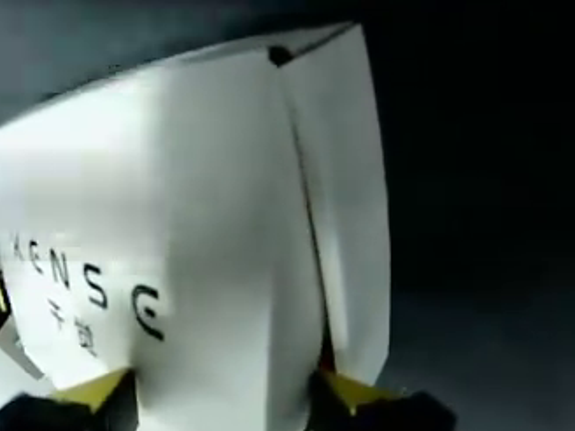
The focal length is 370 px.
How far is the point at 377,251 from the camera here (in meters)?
0.110

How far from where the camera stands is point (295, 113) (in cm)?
6.8

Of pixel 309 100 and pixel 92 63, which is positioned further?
pixel 92 63

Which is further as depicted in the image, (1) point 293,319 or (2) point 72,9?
(2) point 72,9

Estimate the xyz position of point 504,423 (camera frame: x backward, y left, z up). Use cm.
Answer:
(-15.0, -12.4, -10.6)

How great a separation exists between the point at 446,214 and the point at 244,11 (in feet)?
0.271

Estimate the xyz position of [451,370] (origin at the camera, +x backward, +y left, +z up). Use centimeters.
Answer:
(-14.6, -7.8, -6.8)

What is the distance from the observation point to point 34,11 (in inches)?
4.89

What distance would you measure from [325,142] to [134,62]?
0.091 m

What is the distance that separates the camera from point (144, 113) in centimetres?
7.9

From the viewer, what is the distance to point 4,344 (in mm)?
2368

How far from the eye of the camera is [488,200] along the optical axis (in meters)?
0.094

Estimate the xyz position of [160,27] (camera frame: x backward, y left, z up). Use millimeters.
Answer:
(-107, 40, 65)

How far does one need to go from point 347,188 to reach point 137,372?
0.303 feet

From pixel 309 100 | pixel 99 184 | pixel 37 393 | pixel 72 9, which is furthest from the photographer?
pixel 37 393

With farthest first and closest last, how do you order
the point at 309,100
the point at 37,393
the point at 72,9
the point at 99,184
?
the point at 37,393
the point at 72,9
the point at 99,184
the point at 309,100

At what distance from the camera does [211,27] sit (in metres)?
0.100

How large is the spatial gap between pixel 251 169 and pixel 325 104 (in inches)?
0.83

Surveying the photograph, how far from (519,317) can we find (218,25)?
0.459 feet

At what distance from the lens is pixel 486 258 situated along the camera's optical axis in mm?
105

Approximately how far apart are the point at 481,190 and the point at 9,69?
247 mm

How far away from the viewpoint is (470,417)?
16.1 cm
